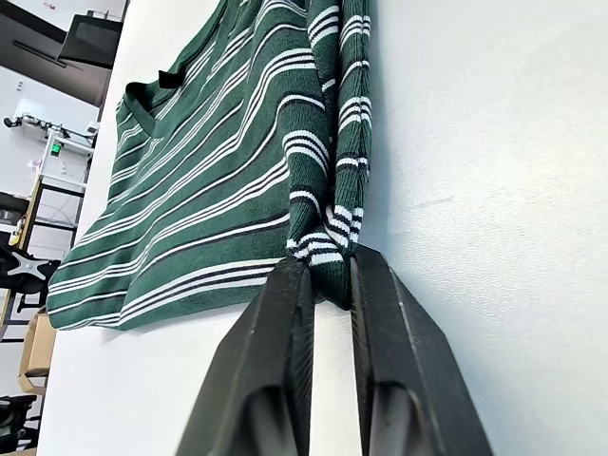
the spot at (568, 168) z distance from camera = 74 millimetres.
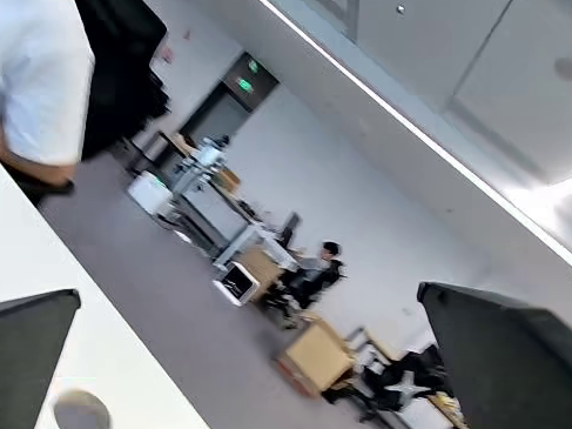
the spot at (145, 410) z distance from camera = 310 millimetres.
